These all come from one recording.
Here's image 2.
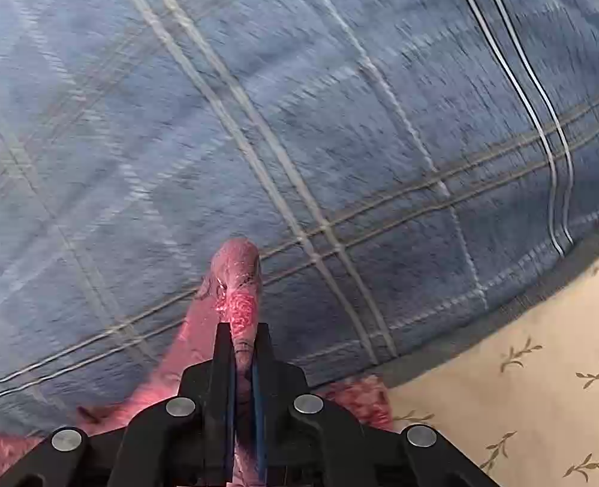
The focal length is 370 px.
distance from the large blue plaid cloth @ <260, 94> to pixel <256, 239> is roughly 8.0 cm
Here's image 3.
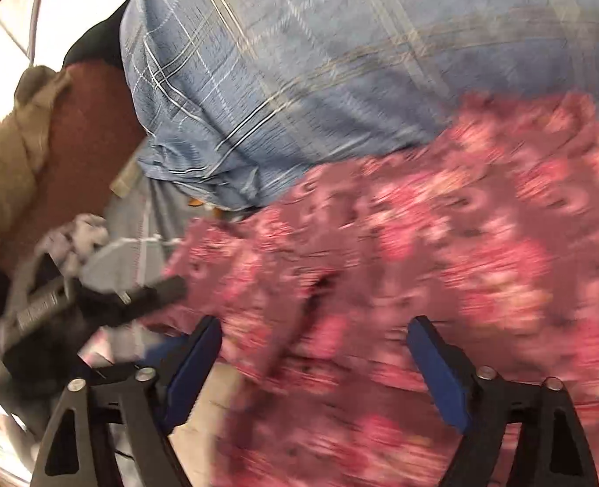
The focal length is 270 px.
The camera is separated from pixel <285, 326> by 16.5 cm.
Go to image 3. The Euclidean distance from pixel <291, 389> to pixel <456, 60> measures 26.4 cm.
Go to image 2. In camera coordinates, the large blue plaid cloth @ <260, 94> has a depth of 17.7 cm.
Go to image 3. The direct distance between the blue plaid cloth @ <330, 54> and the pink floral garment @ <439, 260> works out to 19.7 cm.
